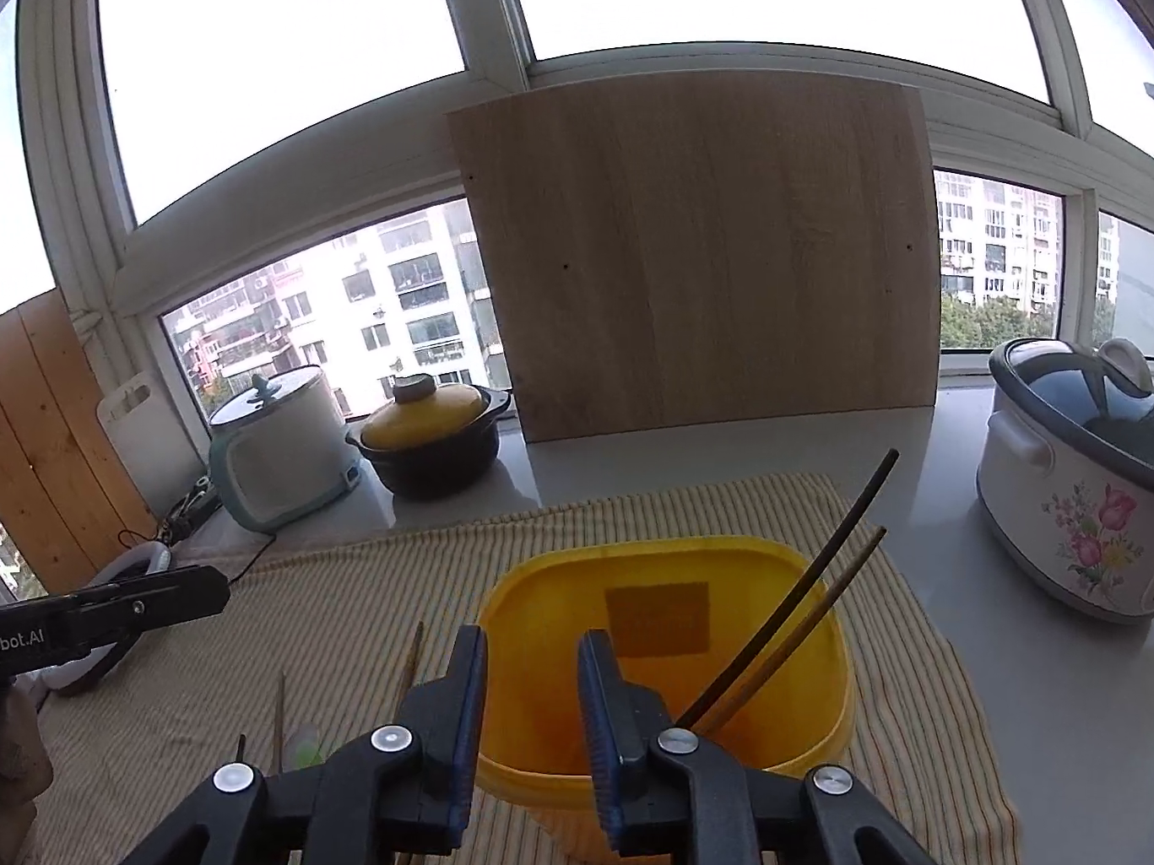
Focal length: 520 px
Q: Which one is less deep in the scene, the longest wooden chopstick @ (804, 586) or the yellow lid @ (424, 410)?
A: The longest wooden chopstick.
Q: Next: overall length of the yellow lid @ (424, 410).
A: 13.7 cm.
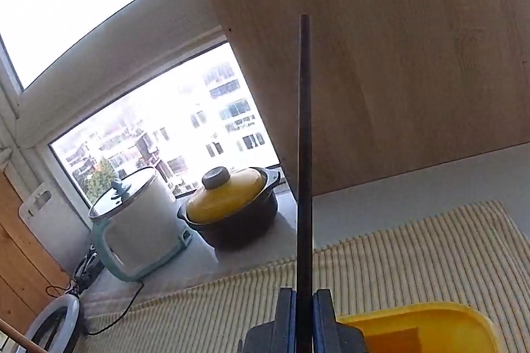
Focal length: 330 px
Q: Which one is less deep in the scene, the yellow lid @ (224, 191) or the striped cloth @ (468, 254)?
A: The striped cloth.
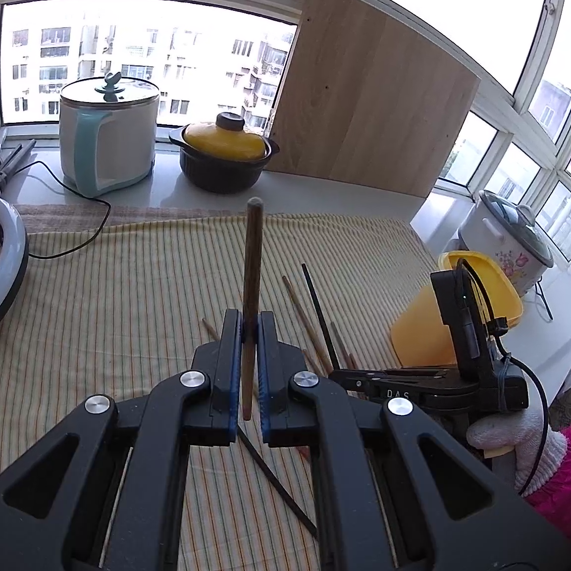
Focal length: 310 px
Q: Which one is less deep in the scene, the yellow lid @ (225, 140) or the striped cloth @ (109, 317)?
A: The striped cloth.
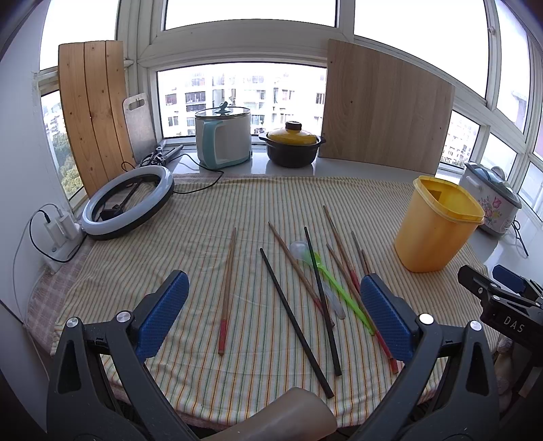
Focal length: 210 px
Q: Which one is less deep in the scene, the yellow-lidded pot @ (291, 135) or the red-tipped chopstick @ (234, 231)?
A: The red-tipped chopstick.
